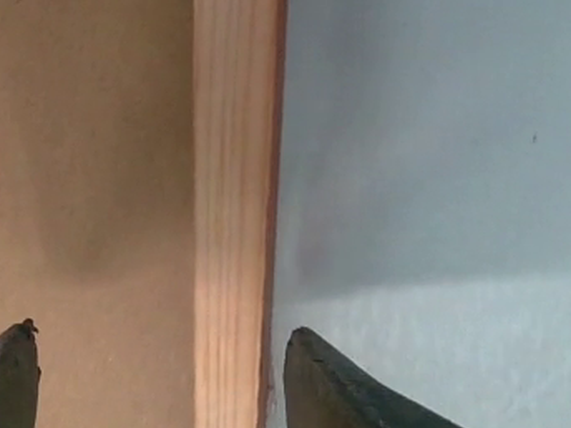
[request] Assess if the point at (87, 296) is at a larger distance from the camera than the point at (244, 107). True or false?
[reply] True
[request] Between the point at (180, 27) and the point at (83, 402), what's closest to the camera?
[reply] Looks like the point at (180, 27).
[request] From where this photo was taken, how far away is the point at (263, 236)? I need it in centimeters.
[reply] I'd estimate 15.2 cm.
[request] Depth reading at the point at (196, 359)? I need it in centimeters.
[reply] Approximately 16.8 cm.
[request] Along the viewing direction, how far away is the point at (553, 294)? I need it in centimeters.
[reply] Around 15.5 cm.
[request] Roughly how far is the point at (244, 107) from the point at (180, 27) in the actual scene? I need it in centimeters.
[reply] Best guess: 2.0 cm.
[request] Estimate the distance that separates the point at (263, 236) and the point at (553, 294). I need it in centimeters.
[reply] It comes to 6.0 cm.
